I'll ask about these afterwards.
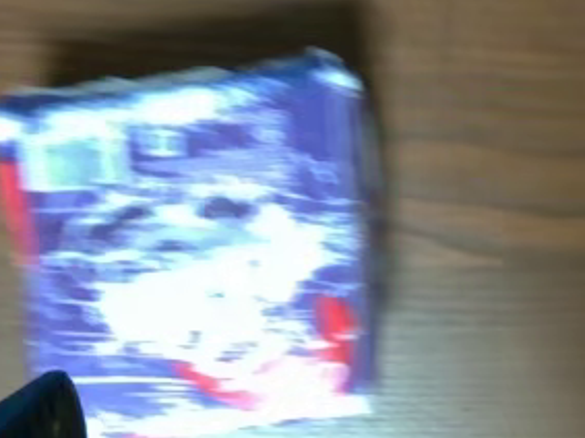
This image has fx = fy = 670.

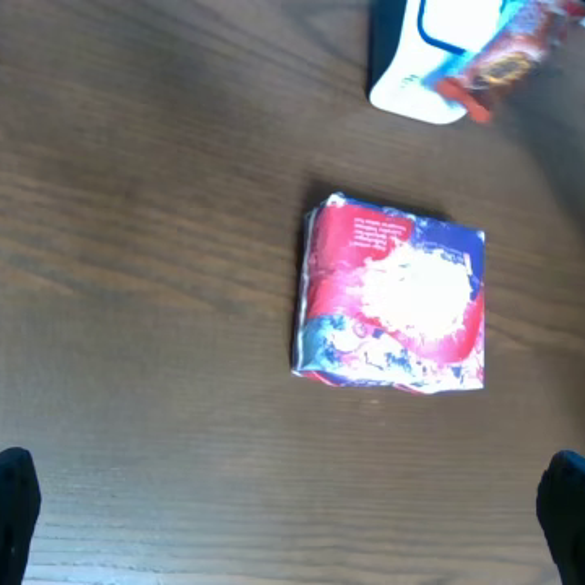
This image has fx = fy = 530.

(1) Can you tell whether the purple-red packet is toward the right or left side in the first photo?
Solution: left
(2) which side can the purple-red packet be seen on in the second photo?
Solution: right
